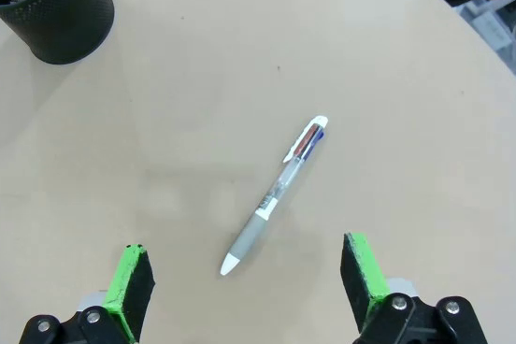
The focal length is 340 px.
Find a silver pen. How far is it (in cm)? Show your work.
Pixel: (311, 134)
Edges: (222, 275), (322, 116)
Size in the image = sqrt((322 - 222)**2 + (275 - 116)**2) = 188 px
Physical size ~ 14.1 cm
Depth = focal length * physical size / size in the image = 340 * 14.1 / 188 = 25.5 cm
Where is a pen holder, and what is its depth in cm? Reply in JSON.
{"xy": [41, 2], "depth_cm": 15.9}
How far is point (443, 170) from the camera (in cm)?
27.5
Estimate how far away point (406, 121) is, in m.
0.27
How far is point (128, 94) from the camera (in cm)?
24.3
